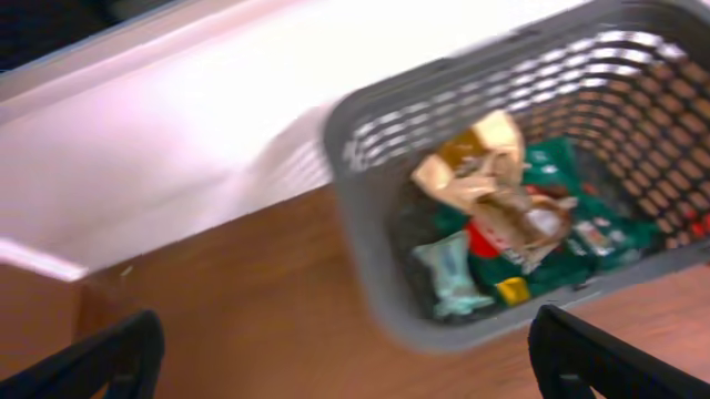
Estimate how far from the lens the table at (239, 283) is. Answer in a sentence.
The camera is 0.666 m from the table at (239, 283).
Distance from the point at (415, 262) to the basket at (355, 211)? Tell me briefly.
approx 0.245 m
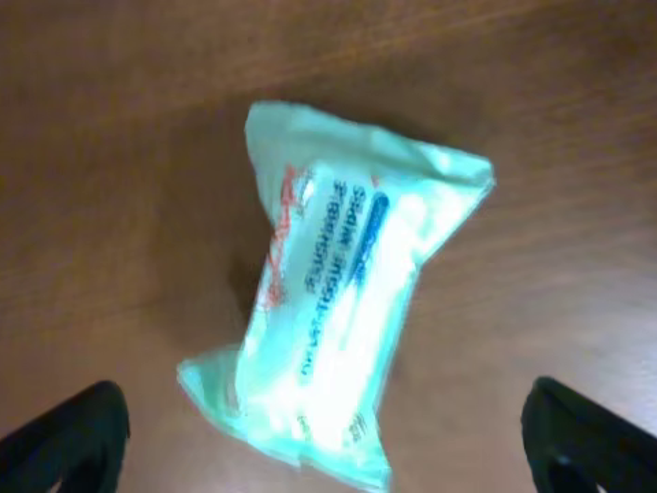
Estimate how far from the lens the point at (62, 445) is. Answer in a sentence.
The camera is 0.071 m from the point at (62, 445).
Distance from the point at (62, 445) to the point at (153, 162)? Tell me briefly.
approx 0.130 m
